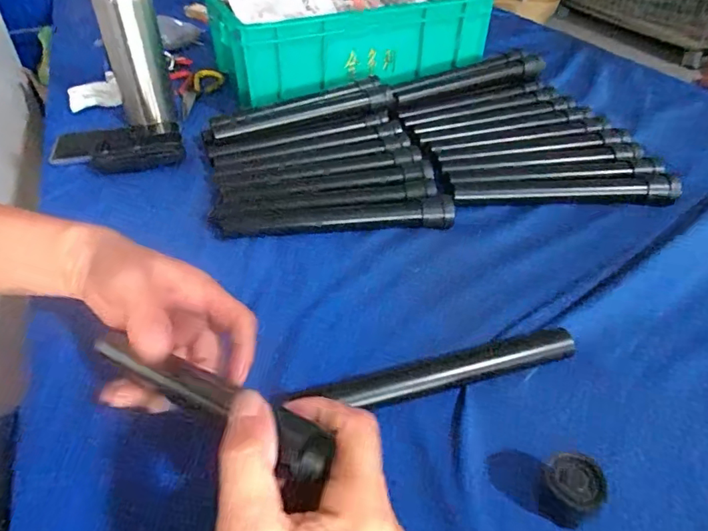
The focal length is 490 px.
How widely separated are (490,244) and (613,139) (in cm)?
25.5

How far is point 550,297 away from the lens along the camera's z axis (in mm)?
457

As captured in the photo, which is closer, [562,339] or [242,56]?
[562,339]

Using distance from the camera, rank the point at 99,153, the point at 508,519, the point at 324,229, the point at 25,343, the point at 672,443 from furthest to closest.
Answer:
1. the point at 25,343
2. the point at 99,153
3. the point at 324,229
4. the point at 672,443
5. the point at 508,519

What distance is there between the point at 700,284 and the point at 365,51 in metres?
0.498

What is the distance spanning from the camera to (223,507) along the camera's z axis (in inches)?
8.01

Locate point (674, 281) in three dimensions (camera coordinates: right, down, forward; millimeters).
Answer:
(299, 14, 470)

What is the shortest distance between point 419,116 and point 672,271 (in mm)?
365

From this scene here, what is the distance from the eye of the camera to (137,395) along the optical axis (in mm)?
324

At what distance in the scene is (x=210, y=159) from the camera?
0.614 metres

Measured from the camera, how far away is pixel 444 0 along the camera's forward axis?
2.275ft

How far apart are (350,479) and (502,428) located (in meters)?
0.185

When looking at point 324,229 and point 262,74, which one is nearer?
point 324,229

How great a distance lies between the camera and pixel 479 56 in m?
0.780

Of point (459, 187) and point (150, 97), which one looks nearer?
point (459, 187)

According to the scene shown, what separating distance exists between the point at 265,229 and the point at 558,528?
1.165 ft

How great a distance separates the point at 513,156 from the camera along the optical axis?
60.6cm

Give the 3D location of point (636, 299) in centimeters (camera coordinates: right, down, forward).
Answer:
(25.4, 2.9, 45.5)

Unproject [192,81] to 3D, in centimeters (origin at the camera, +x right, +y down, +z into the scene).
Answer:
(-27.8, -31.7, 81.6)

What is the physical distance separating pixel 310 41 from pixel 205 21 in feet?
1.649

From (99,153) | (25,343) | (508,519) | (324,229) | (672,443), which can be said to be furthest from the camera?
(25,343)

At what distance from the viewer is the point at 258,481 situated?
0.209 metres

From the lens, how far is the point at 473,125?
66.5 centimetres
